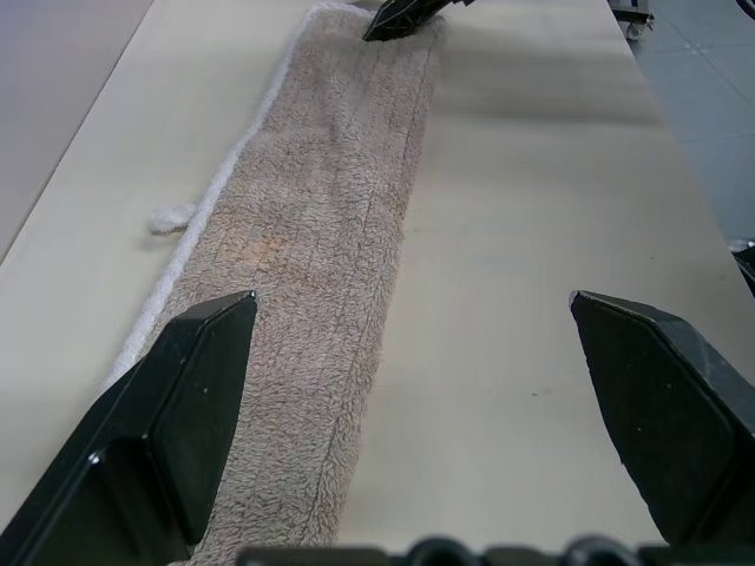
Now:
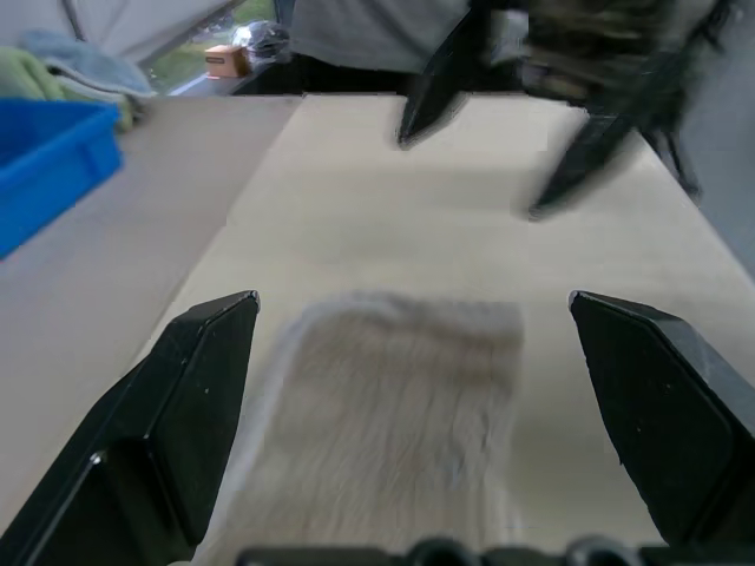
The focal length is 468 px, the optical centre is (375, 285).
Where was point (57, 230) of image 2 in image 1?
out of view
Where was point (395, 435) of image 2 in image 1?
[313, 148]
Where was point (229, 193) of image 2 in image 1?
out of view
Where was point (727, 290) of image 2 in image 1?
[595, 48]
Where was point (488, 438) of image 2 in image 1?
[386, 147]
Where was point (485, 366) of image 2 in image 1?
[388, 103]
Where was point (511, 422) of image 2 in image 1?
[404, 136]
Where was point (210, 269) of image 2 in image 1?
[142, 45]
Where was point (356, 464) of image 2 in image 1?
[283, 165]
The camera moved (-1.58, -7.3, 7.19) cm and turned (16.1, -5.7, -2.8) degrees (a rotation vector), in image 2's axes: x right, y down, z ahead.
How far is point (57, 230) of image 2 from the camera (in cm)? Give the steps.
Same point in image 1: out of view, so can't triangulate
Depth by eye ≈ 38.5 cm
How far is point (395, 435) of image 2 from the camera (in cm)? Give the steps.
Same point in image 1: (313, 148)
Lens distortion: small
With the camera's turn undone = (313, 148) rotated by (-16.1, 5.7, 2.8) degrees = (365, 282)
Shift in y = 282 − 435 = -153 px
Pixels from centre = 282 − 285 = -3 px
Depth = (focal length × move down − pixels from centre × move ahead) / shift = (468 × (-7.3) − (-3) × 7.19) / (-153) = (-3416.4 − (-21.57)) / (-153) = -3394.83 / (-153) = 22.2 cm
